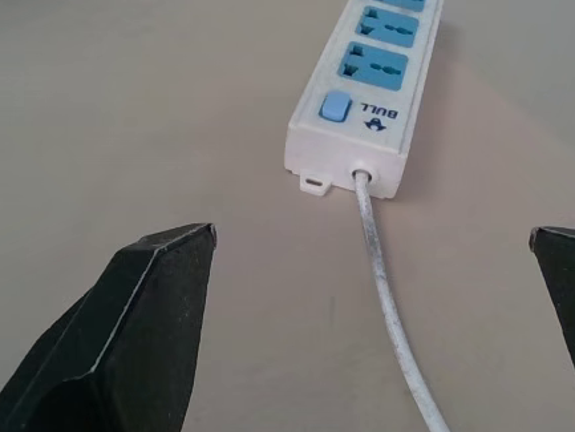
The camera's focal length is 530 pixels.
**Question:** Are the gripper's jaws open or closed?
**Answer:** They are open.

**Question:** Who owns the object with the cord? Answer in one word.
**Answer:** Unknown

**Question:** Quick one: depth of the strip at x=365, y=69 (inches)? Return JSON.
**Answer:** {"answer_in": 10.5}

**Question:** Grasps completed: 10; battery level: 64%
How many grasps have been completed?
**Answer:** 10 grasps have been completed.

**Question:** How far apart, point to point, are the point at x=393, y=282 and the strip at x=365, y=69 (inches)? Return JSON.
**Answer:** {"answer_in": 4.3}

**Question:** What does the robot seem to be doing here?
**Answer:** The gripper seems to be approaching an object on a flat surface, perhaps to grasp it.

